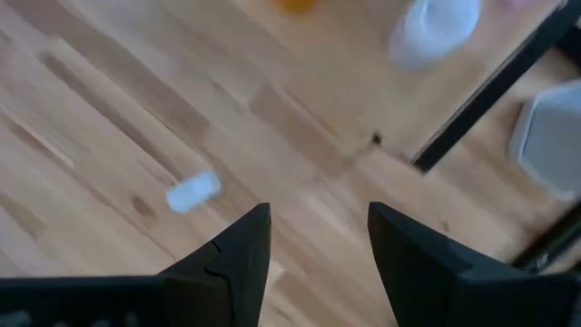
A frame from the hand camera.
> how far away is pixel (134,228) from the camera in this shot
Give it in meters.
Around 0.400 m.
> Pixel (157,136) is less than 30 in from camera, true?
Yes.
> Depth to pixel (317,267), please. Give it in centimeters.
Around 39.1 cm.
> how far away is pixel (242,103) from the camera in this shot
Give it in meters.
Around 0.366 m.
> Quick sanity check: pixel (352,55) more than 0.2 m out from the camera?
Yes.
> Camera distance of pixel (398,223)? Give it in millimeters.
Around 85 mm.
